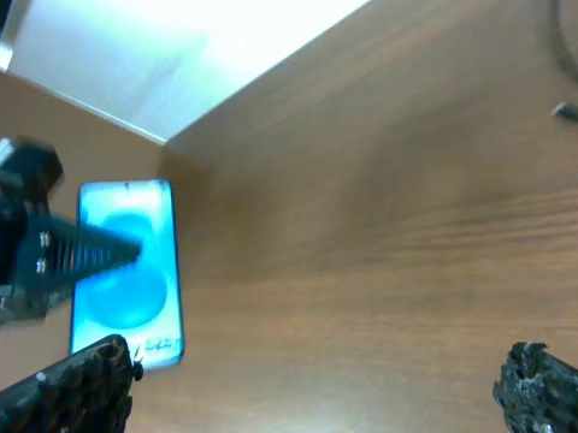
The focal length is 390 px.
From the lens, point column 255, row 245 is about 58.7 cm away.
The camera is separated from point column 130, row 315 by 29.9 cm.
The camera depth at point column 33, row 368 is 81.9 cm.
Relative to the camera, point column 153, row 148 sits at a depth of 103.8 cm.
The direct distance between point column 33, row 368 and point column 255, row 245 works out to 57.6 cm.
The camera depth at point column 104, row 307 is 29.8 cm.
From the viewpoint of this photo, point column 15, row 188 is 31.0 cm away.
